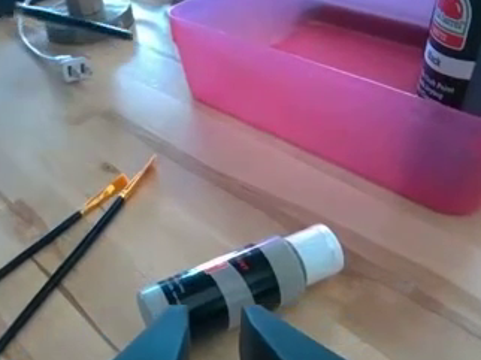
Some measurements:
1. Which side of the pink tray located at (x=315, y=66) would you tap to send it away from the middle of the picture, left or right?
left
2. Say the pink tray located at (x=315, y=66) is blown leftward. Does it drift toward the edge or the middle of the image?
the middle
